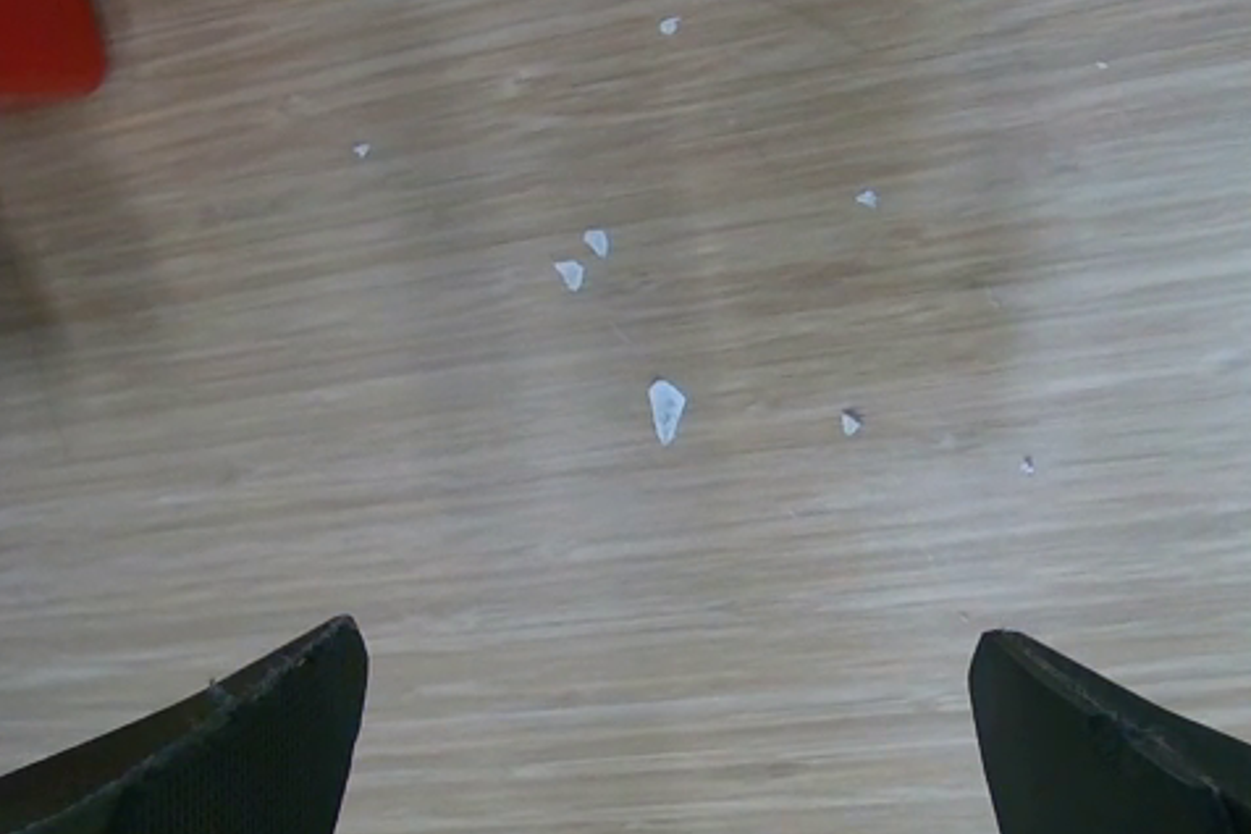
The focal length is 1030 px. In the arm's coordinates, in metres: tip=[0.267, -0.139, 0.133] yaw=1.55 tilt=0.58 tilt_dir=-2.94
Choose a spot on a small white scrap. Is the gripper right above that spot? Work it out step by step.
Small white scrap: pixel (664, 399)
Going straight down, the gripper lands at: (750, 443)
Error right in the image ≈ -0.021 m
Error up in the image ≈ 0.011 m
Image right, in the arm's axes = (cos(yaw), sin(yaw)) = (cos(1.55), sin(1.55)) = (0.021, 1.000)
Image up, in the arm's axes = (-sin(yaw), cos(yaw)) = (-1.000, 0.021)
Move = error right × image right + error up × image up = -0.021 × (0.021, 1.000) + 0.011 × (-1.000, 0.021) = (-0.011, -0.021) m
Goal = tip + move = (0.267, -0.139) + (-0.011, -0.021) = (0.256, -0.160) m
Distance to move = √((-0.011)² + (-0.021)²) = 0.024 m
Lined up (within 0.02 m)? 0.024 ≥ 0.02, so no
